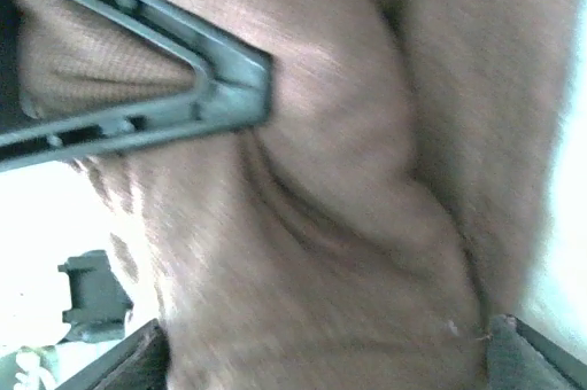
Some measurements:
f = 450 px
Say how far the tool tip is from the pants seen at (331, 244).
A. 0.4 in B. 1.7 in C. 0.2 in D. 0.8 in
D. 0.8 in
